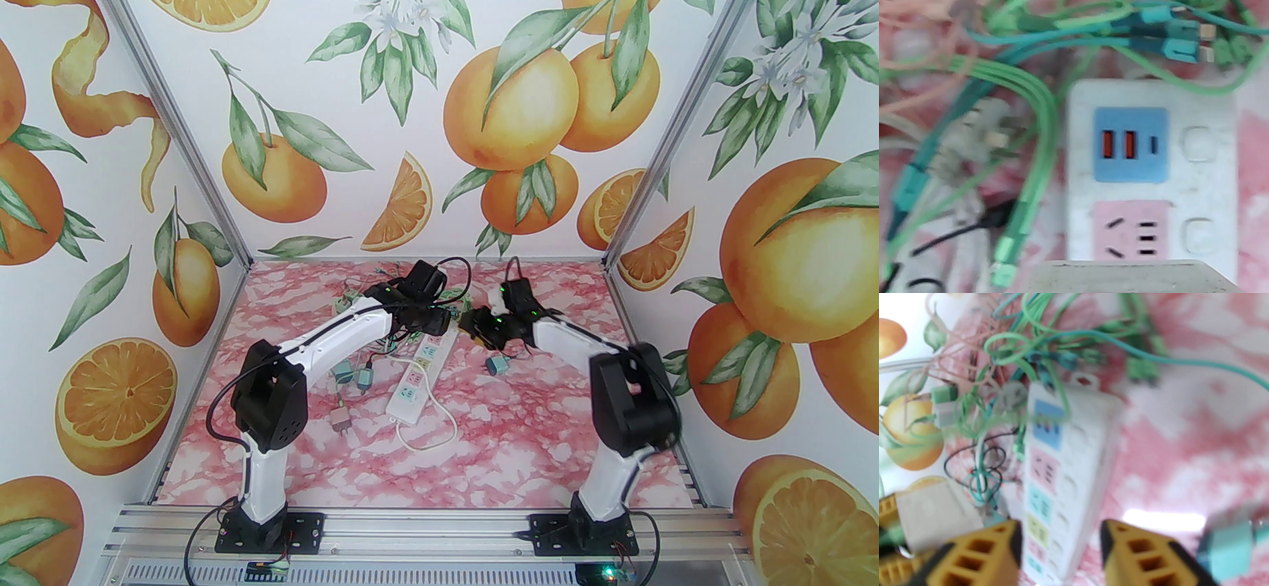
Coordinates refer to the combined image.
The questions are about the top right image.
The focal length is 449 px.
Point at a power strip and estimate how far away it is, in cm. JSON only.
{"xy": [1215, 184], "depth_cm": 20.1}
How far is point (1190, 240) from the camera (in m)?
0.197
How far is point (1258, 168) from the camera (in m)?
0.234
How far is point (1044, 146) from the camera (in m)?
0.213
